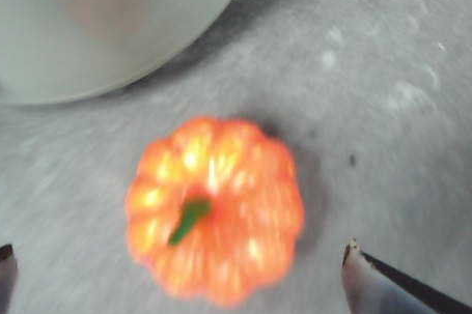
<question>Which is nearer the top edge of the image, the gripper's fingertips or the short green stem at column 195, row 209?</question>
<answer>the short green stem at column 195, row 209</answer>
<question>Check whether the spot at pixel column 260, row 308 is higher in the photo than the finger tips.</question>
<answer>no</answer>
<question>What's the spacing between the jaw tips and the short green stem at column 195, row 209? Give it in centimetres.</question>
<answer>6.3</answer>
